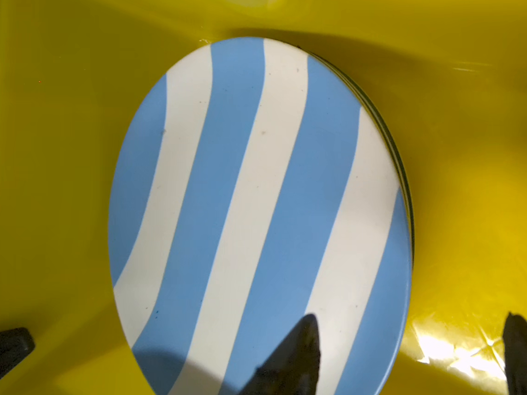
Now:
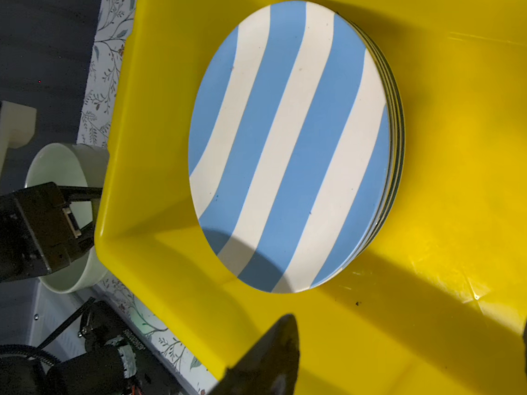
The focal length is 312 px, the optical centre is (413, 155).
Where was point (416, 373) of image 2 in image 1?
out of view
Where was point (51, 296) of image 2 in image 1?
out of view
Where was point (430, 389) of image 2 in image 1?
out of view
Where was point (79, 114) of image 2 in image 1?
out of view
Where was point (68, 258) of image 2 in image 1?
out of view
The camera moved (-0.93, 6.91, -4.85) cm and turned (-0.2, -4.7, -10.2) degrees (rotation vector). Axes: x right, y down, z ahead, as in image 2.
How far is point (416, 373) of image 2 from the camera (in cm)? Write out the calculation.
In image 1: out of view, so can't triangulate
Depth ≈ 21.0 cm
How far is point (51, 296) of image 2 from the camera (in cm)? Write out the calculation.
In image 1: out of view, so can't triangulate
Depth ≈ 50.0 cm
